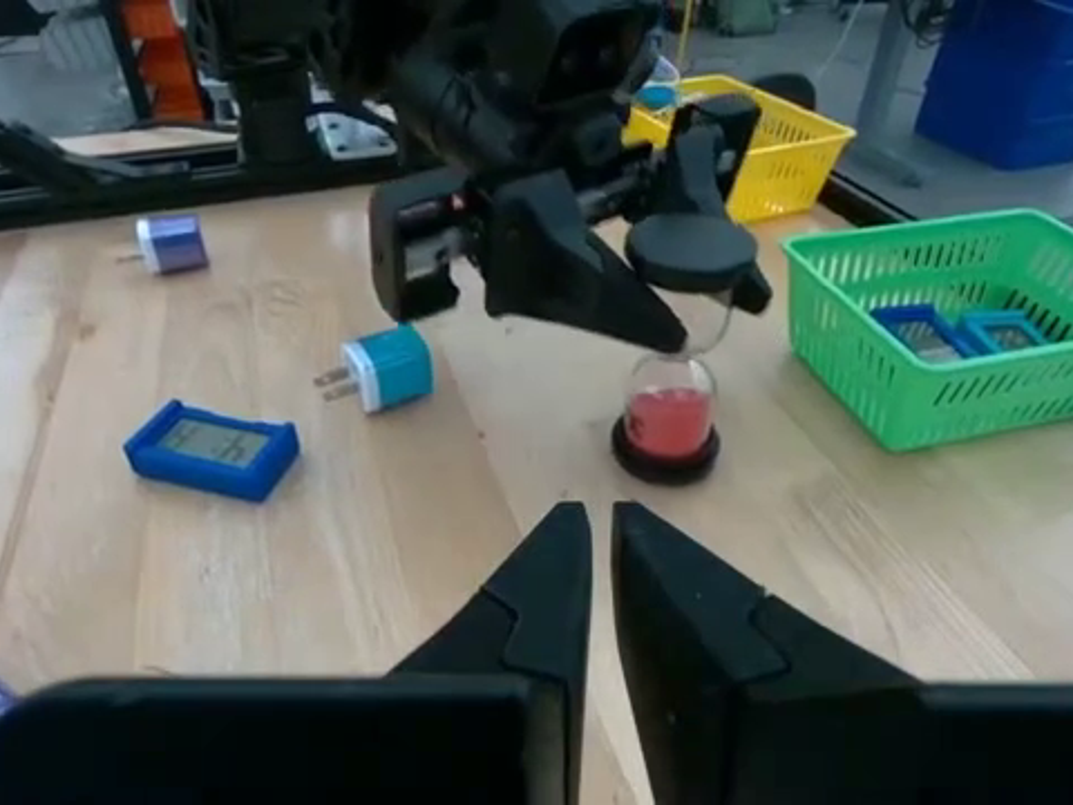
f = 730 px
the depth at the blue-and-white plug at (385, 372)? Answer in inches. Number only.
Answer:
12.8
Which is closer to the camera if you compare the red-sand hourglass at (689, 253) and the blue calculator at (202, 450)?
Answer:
red-sand hourglass
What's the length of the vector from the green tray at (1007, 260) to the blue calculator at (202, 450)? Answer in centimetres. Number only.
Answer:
41.1
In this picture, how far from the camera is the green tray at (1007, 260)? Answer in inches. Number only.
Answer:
15.1
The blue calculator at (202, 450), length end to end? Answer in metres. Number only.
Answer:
0.066
